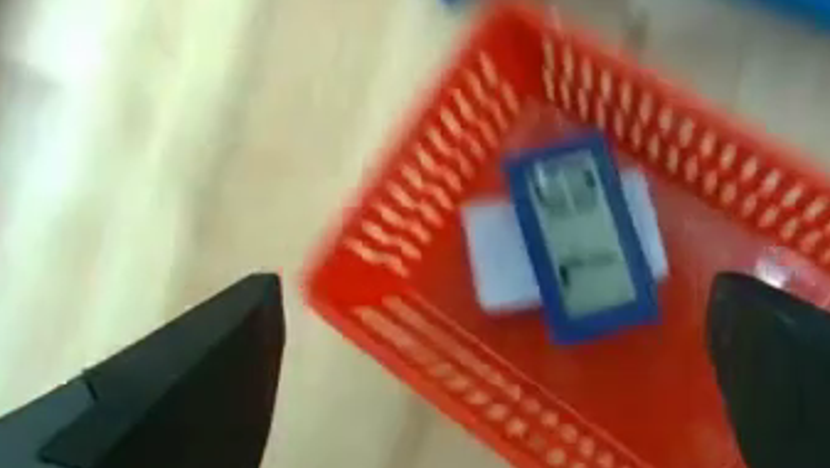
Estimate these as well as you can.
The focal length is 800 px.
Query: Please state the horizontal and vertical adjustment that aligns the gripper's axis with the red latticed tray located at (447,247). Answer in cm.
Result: It's 0.4 centimeters left and 6.9 centimeters down in the gripper's frame.
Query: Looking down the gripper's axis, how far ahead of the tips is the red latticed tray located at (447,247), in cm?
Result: I'd say 16.1 centimeters.
